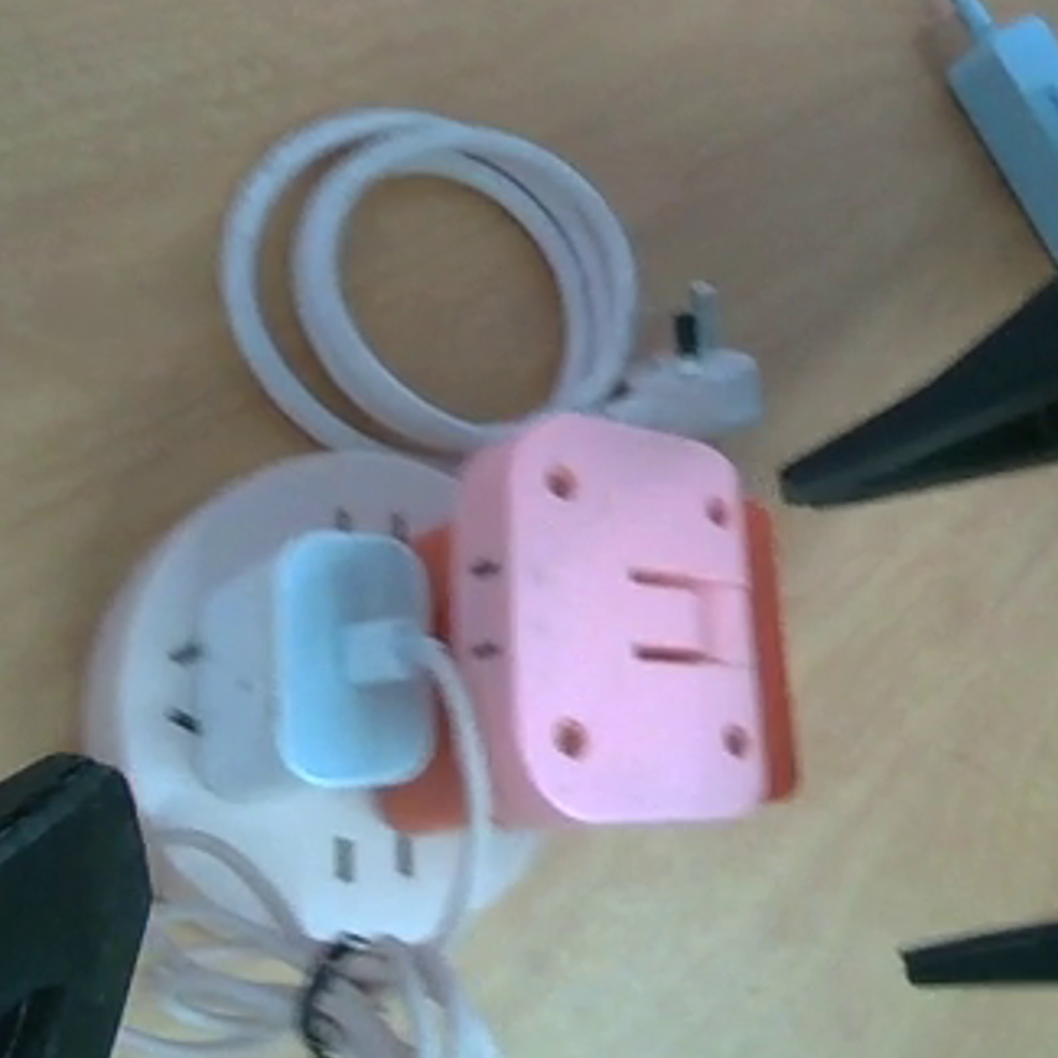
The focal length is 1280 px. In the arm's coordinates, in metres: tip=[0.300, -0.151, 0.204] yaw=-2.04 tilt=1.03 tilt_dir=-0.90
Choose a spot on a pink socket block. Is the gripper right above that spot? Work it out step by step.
Pink socket block: pixel (603, 568)
Going straight down, the gripper lands at: (75, 909)
Gap right in the picture ≈ 0.048 m
Gap up in the picture ≈ 0.050 m
Picture right, in the arm's axes = (cos(yaw), sin(yaw)) = (cos(-2.04), sin(-2.04)) = (-0.452, -0.892)
Picture up, in the arm's axes = (-sin(yaw), cos(yaw)) = (0.892, -0.452)
Move = gap right * picture right + gap up * picture up = 0.048 * (-0.452, -0.892) + 0.050 * (0.892, -0.452) = (0.023, -0.065) m
Goal = tip + move = (0.300, -0.151) + (0.023, -0.065) = (0.323, -0.216) m
Length of the move = sqrt(0.023^2 + (-0.065)^2) = 0.069 m
Lined up (within 0.02 m)? 0.069 >= 0.02, so no
